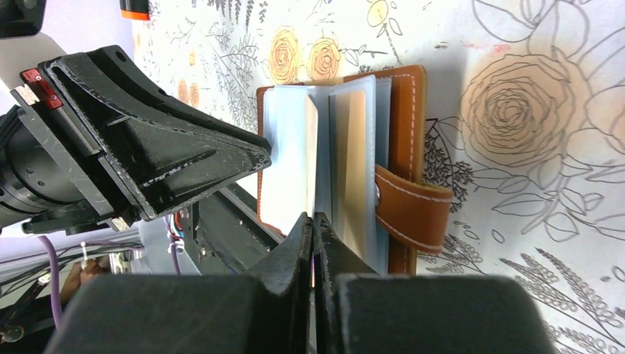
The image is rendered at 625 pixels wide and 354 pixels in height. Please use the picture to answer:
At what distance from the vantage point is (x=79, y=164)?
6.83 inches

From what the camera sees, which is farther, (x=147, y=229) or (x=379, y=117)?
(x=147, y=229)

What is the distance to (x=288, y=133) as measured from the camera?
0.20m

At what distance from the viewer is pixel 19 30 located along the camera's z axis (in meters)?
0.17

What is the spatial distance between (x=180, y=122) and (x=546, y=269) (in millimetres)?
190

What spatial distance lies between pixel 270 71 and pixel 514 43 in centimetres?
15.8

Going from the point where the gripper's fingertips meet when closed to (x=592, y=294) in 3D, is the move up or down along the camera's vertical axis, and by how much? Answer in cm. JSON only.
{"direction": "down", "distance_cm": 1.8}

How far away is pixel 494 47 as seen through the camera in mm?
112

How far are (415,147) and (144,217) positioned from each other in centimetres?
16.4

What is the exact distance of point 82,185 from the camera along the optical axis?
178mm

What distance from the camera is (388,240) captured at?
5.51 inches

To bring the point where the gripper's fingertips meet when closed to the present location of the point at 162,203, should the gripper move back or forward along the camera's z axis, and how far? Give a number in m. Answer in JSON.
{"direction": "forward", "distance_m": 0.051}

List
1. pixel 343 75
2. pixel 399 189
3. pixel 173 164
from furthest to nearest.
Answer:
pixel 173 164 → pixel 343 75 → pixel 399 189

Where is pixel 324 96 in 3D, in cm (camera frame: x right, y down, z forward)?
(0.5, -4.3, 16.5)

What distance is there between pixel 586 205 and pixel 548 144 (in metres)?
0.02

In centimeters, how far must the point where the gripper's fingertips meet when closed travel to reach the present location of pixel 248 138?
9.1

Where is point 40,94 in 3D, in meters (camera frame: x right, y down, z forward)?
(-0.139, -0.043, 0.159)

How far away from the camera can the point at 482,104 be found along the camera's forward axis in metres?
0.12

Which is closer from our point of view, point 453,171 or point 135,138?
point 453,171

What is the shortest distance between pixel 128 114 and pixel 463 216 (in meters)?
0.17

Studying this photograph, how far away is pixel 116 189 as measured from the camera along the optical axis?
0.19 meters

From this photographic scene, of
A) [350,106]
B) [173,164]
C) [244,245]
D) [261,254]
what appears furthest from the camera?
[244,245]

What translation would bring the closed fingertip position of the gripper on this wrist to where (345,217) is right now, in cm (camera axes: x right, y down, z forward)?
(1.5, -0.1, 0.3)

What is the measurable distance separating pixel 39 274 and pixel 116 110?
0.68m

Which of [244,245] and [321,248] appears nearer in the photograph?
[321,248]

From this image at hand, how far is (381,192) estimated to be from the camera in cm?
13.1

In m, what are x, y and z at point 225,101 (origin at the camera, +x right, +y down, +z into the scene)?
(-0.081, -0.071, 0.286)
